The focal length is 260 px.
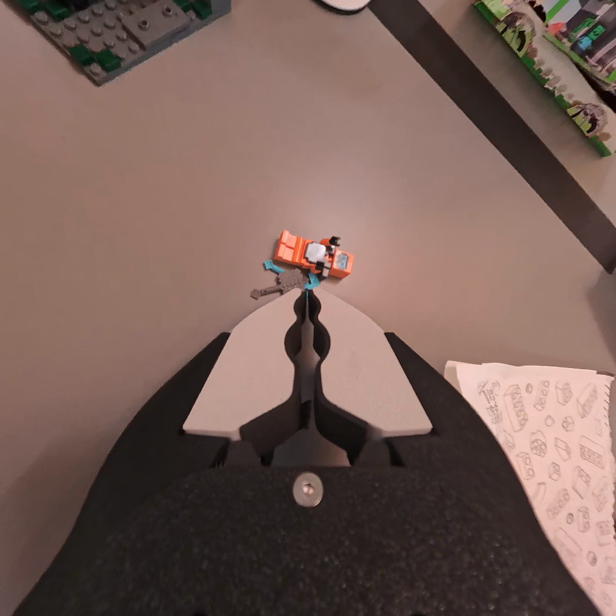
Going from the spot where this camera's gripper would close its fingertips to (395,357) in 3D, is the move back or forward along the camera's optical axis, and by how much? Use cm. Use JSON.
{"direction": "back", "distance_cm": 5.9}

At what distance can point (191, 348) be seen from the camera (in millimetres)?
133

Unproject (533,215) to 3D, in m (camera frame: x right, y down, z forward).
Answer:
(0.186, -0.076, 0.213)

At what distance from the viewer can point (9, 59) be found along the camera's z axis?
127 mm

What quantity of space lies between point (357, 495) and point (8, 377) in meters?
0.153

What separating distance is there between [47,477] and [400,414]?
0.495 ft

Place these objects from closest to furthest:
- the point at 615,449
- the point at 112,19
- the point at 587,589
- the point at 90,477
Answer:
the point at 90,477 → the point at 112,19 → the point at 587,589 → the point at 615,449

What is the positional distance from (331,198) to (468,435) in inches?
5.76

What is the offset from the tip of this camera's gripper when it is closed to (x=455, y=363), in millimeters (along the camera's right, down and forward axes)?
(84, 40, 4)

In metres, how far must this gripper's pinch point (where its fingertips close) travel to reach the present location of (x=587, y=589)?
0.276

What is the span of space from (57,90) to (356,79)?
0.577ft

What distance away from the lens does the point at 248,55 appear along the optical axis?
16.2 centimetres

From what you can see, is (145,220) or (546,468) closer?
(145,220)

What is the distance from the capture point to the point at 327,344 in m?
0.093

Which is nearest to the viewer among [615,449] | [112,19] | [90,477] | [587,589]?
[90,477]

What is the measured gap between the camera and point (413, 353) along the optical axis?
8.7 centimetres

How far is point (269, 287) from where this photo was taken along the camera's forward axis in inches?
5.79

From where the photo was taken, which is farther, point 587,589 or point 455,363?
point 587,589

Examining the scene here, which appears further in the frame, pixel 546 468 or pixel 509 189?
pixel 509 189

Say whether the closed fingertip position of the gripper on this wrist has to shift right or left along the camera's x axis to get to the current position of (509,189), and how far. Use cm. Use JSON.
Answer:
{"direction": "right", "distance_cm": 16.3}

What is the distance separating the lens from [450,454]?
0.059m

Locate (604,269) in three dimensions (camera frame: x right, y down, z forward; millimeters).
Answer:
(262, -34, 228)

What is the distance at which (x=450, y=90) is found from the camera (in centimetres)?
20.5

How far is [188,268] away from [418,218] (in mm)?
154

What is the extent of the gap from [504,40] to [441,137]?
0.440 feet

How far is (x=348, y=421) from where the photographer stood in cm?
6.7

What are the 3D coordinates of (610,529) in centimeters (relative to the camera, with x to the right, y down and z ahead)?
(21.8, 15.9, 18.6)
